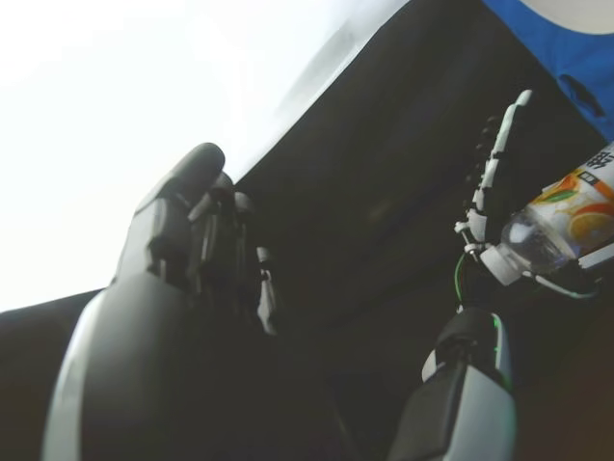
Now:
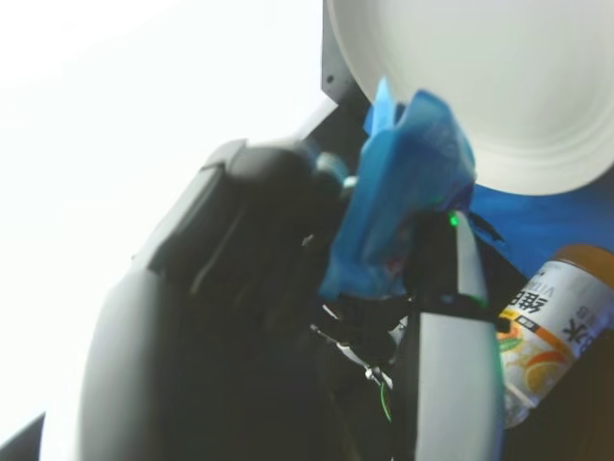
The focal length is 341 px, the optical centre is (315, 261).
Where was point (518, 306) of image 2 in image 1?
[586, 164]
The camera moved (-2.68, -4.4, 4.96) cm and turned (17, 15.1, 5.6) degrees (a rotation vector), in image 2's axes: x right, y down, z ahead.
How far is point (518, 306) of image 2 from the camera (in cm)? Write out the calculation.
Match in image 1: (586, 164)
Lens distortion: too large to triangulate
Depth by eye ≈ 24.3 cm
